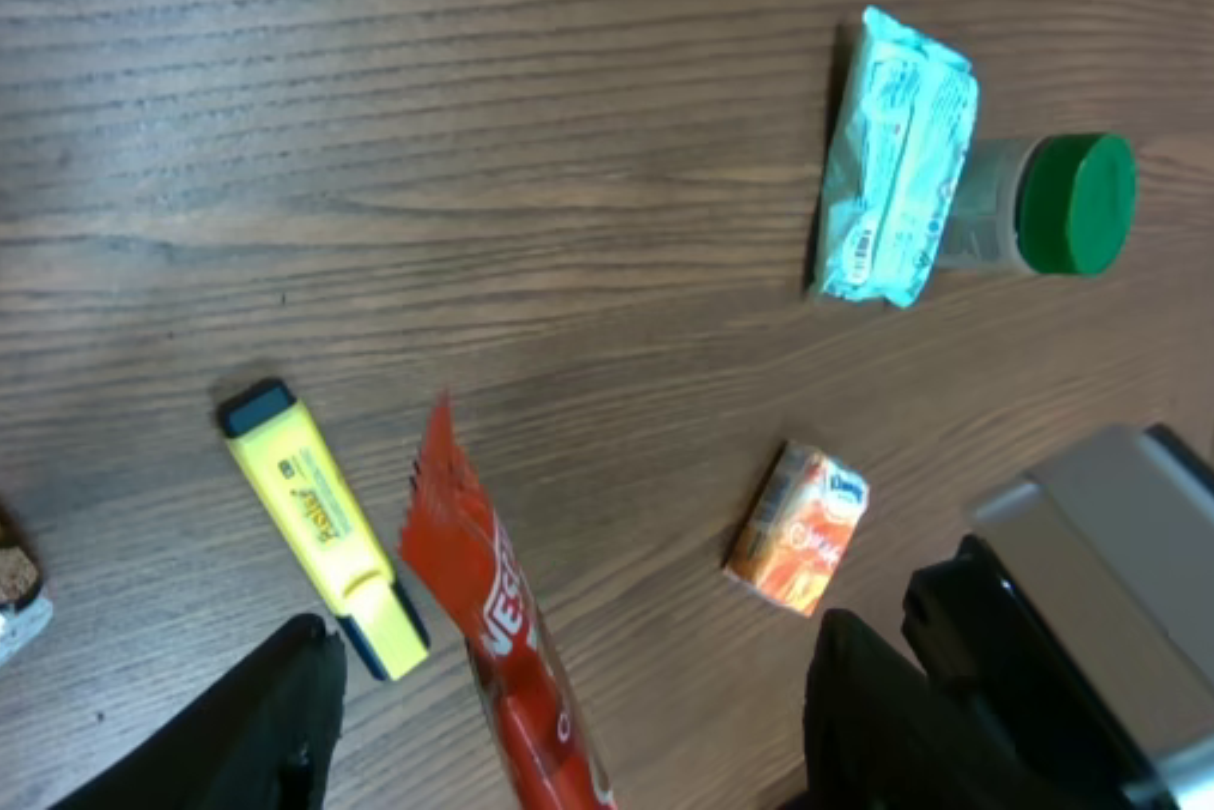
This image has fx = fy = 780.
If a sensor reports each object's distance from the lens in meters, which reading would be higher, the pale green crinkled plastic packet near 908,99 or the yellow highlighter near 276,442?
the pale green crinkled plastic packet
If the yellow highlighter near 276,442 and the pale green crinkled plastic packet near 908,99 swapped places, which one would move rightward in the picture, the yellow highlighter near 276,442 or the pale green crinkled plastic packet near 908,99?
the yellow highlighter
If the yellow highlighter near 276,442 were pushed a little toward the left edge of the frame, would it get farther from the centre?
yes
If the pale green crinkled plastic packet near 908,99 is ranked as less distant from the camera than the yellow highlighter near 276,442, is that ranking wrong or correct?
wrong
